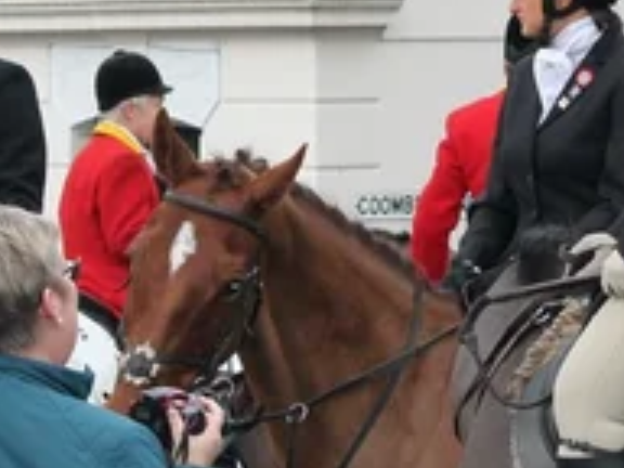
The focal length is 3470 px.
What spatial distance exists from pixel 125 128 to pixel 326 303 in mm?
3160

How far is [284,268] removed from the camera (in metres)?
9.94

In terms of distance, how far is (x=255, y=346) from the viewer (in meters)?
9.97

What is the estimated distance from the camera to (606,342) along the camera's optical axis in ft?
26.8

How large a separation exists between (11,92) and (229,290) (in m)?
1.12

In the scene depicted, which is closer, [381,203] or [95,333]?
[95,333]

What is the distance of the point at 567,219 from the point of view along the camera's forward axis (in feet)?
33.0

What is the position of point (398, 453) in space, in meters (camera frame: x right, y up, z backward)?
(0.24, -0.62, -9.77)

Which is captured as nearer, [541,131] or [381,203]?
[541,131]

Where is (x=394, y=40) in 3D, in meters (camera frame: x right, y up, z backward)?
(0.51, 1.18, -21.33)

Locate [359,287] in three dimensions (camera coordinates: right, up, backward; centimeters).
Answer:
(13, -15, -997)

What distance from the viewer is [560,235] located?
30.7 feet

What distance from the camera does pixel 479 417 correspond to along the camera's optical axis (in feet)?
29.3

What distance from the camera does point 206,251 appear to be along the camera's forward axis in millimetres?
9751

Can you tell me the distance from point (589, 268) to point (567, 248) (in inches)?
21.6

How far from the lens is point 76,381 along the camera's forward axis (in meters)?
6.72

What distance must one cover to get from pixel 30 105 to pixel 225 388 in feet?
3.82

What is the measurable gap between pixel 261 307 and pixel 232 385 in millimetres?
306

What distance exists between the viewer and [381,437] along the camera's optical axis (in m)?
9.83

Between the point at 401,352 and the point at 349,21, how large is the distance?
11241mm

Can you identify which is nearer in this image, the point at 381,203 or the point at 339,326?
the point at 339,326
